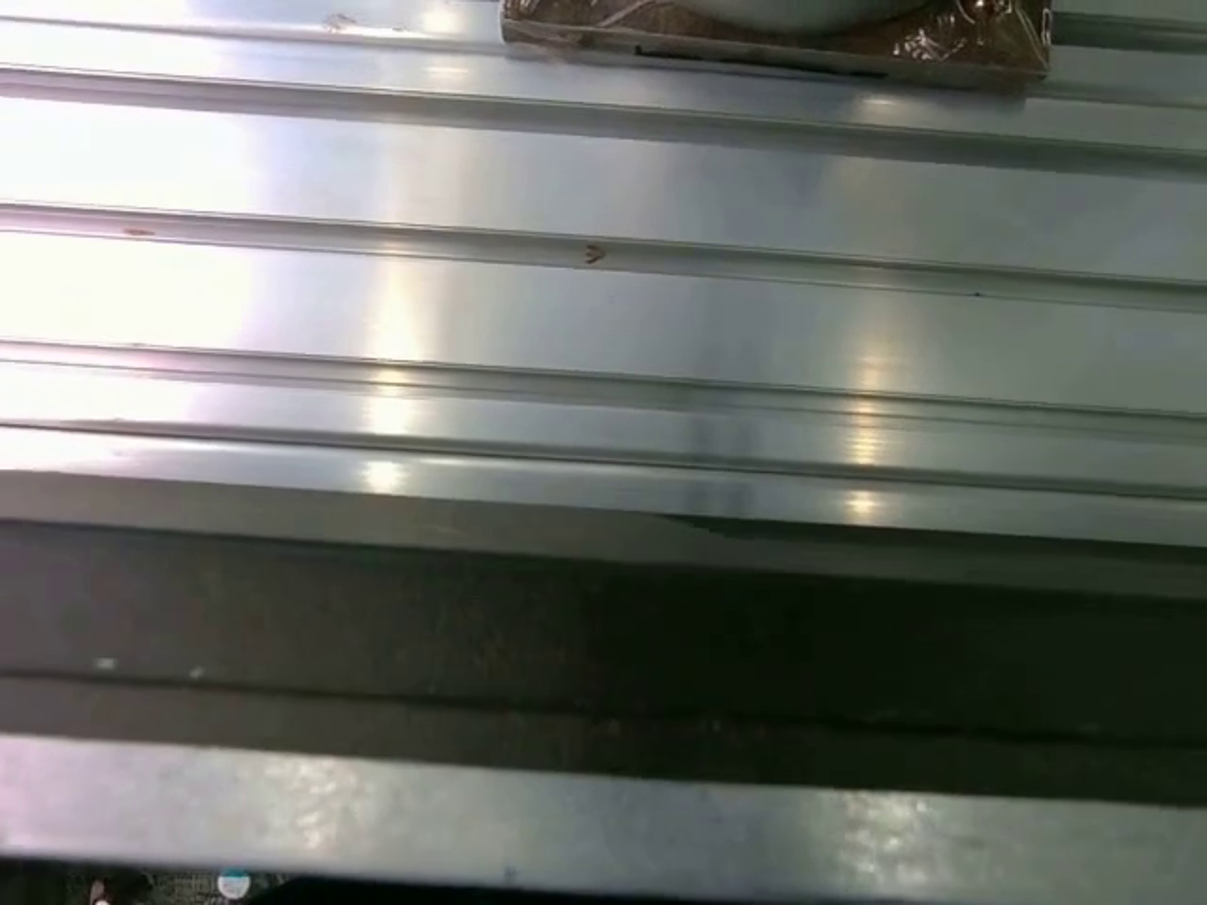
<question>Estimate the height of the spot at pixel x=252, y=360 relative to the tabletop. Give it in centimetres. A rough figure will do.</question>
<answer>Its height is 0 centimeters.</answer>
